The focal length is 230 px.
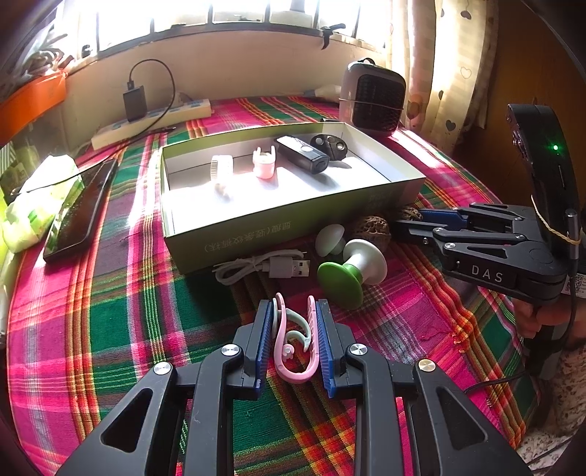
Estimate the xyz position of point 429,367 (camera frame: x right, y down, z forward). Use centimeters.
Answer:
(4.9, 4.2, 6.2)

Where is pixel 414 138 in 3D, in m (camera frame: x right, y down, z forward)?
(0.276, -0.250, 0.412)

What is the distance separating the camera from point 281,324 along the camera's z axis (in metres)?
0.111

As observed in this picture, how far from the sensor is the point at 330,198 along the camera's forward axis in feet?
0.505

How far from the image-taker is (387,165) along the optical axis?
0.241m

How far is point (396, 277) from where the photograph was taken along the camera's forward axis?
15.9 cm

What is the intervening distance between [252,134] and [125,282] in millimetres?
202

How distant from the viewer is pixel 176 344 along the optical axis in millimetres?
112

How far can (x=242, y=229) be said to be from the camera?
0.134m

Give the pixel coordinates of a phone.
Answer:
(80,208)

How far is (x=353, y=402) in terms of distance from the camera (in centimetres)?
10.0

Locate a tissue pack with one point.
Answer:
(33, 204)

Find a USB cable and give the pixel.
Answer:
[267, 267]

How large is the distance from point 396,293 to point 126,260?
0.208 meters

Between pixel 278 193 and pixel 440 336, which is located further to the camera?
pixel 278 193

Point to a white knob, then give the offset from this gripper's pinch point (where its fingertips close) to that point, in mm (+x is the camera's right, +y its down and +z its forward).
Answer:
(329, 239), offset (24, -41, 17)

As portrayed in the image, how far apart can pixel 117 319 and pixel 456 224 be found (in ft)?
0.892

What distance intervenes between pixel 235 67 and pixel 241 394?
0.613 metres

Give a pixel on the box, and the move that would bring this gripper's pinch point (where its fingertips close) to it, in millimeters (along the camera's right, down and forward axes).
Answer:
(293, 223), offset (1, -52, 24)

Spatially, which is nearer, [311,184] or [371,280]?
[371,280]

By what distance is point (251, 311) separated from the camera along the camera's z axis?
13.3 centimetres

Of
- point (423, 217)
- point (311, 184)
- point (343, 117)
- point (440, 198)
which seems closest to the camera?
point (423, 217)
